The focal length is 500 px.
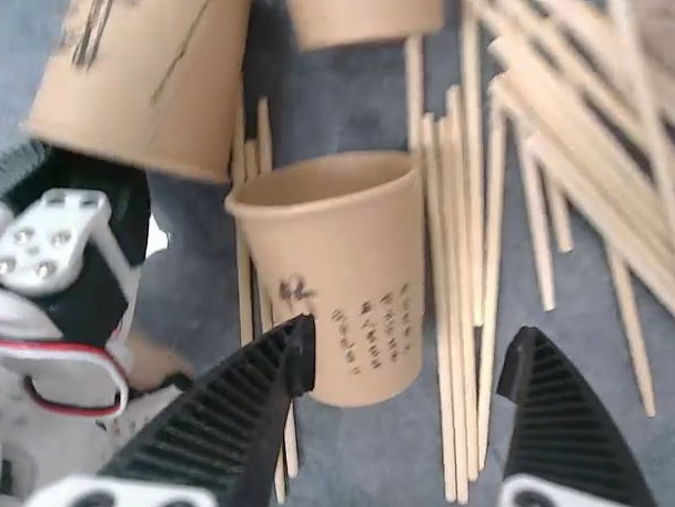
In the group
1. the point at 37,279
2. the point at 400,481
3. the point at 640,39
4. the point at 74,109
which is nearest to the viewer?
the point at 37,279

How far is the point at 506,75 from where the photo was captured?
216 millimetres

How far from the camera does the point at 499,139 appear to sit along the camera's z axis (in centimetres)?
22.4

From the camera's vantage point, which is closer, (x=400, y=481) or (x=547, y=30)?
(x=547, y=30)

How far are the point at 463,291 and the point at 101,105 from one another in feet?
0.56

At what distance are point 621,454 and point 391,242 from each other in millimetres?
99

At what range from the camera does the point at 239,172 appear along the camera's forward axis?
23.1 cm

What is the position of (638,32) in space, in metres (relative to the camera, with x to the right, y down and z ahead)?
(0.126, -0.092, 0.209)

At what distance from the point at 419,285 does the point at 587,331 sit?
0.333 ft

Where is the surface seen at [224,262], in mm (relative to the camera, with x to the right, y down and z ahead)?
(-55, 5, 248)

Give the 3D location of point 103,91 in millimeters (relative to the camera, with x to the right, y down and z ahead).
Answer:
(-76, -53, 165)

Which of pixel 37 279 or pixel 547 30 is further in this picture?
pixel 547 30

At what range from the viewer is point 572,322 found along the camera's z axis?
0.24 meters

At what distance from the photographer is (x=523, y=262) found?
23.7cm

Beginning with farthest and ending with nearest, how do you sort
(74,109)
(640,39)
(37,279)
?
(640,39)
(74,109)
(37,279)

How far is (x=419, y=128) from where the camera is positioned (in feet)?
0.74

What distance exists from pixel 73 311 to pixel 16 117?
14.3 cm

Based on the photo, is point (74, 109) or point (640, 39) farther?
point (640, 39)

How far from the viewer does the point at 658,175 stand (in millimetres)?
209

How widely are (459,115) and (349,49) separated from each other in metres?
0.06

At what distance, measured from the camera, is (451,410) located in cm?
25.6

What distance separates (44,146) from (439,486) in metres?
0.24

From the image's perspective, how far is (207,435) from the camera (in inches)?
3.57
